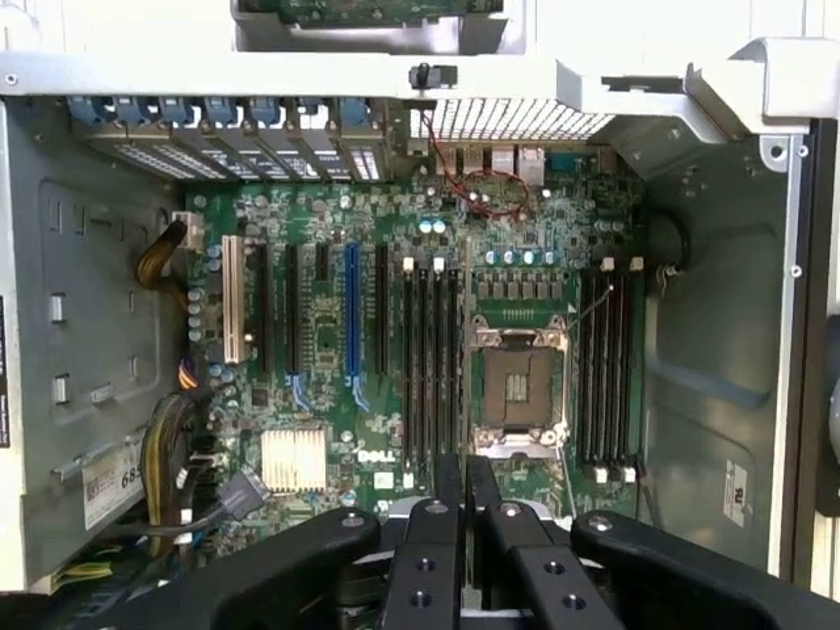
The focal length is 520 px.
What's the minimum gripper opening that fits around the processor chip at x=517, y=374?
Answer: Roughly 4.8 cm.
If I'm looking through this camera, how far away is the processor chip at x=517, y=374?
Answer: Somewhere near 36.8 cm.
